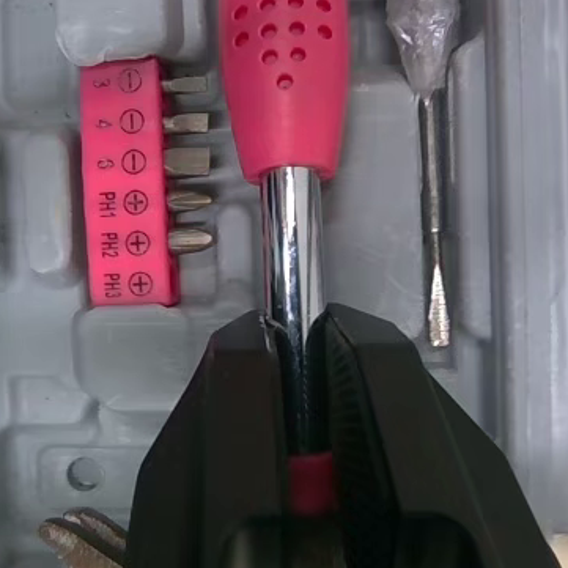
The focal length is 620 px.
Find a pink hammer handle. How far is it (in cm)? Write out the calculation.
Pixel: (285, 40)
Edges: (221, 36), (346, 36)
Size in the image = 346 - 221 = 125 px
True size ≈ 2.1 cm
Depth = focal length * true size / size in the image = 620 * 2.1 / 125 = 10.4 cm
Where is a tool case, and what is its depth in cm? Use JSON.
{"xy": [44, 392], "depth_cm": 13.4}
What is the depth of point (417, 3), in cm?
11.3
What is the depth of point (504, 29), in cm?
11.0
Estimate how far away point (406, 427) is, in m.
0.066
